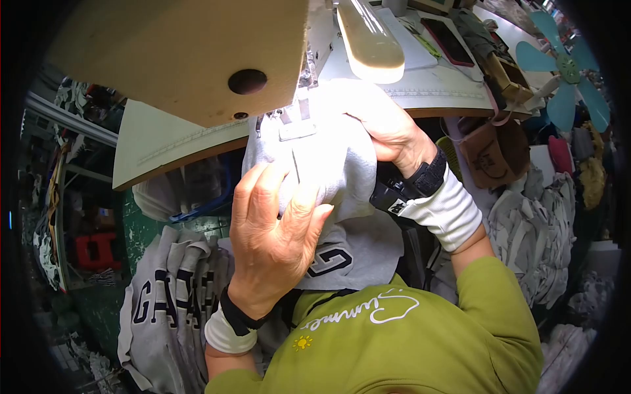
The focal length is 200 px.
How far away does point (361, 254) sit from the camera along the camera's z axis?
1.535 feet

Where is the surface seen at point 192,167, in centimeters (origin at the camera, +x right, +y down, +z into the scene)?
(-45.6, -11.3, 62.4)

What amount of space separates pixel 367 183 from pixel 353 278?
0.225m

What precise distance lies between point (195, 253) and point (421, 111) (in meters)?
0.502

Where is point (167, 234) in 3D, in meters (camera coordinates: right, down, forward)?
(-0.312, 0.075, 0.329)

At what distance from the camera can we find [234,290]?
17.1 cm

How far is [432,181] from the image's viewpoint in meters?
0.195

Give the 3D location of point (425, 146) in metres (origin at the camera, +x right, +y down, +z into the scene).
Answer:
(0.112, -0.054, 0.185)

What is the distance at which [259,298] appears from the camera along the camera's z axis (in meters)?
0.165

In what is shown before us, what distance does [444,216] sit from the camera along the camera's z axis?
21.6cm

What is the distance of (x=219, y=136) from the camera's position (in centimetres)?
32.3

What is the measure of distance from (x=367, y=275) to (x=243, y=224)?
0.990 feet

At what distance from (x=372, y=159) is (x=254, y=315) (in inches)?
7.77

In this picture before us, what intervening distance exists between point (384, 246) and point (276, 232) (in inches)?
16.05

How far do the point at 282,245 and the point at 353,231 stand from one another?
39.3 cm

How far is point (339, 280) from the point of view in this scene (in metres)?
0.373

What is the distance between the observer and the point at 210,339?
0.660 ft

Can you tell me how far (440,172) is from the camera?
0.191 meters
